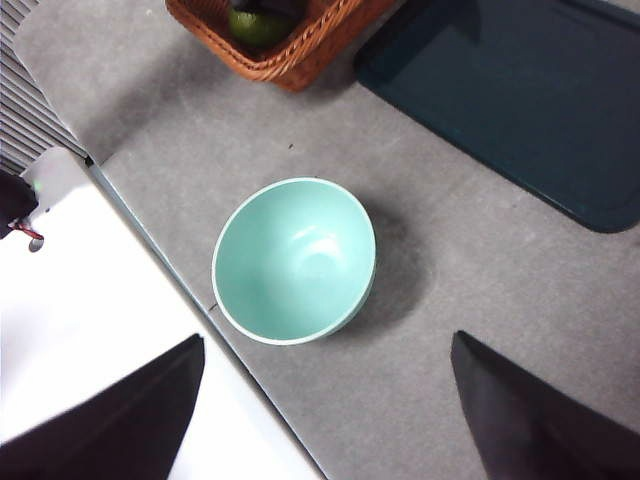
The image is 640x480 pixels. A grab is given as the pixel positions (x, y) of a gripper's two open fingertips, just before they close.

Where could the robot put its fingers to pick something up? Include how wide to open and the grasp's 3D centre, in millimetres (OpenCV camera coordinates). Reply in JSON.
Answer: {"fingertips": [[242, 343], [297, 276]], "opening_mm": 62, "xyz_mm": [-42, 52, 327]}

